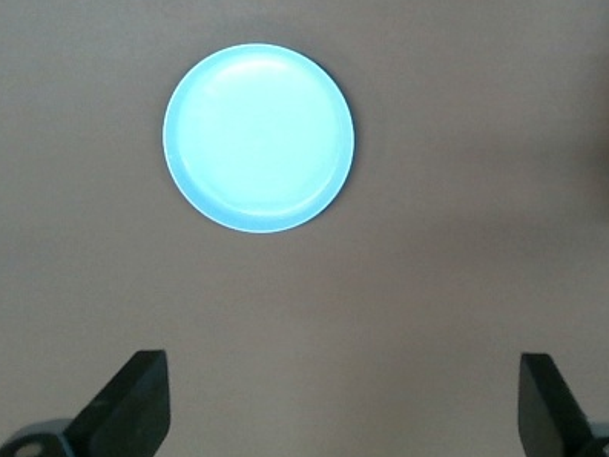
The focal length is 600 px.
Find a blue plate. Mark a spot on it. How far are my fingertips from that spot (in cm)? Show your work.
Where the fingertips would meet: pixel (343, 386), depth ≈ 16.4 cm
Blue plate: pixel (258, 120), depth ≈ 59.1 cm
Forward = object depth - fingertip depth = 59.1 - 16.4 = 42.7 cm
Right of the fingertips ≈ -11.1 cm
Down from the fingertips ≈ -10.3 cm
Straight-line distance = √(forward² + right² + down²) = √(42.7² + (-11.1)² + (-10.3)²) = 45.3 cm
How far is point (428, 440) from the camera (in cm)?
65.1
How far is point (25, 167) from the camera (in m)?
0.594
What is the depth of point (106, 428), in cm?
11.7
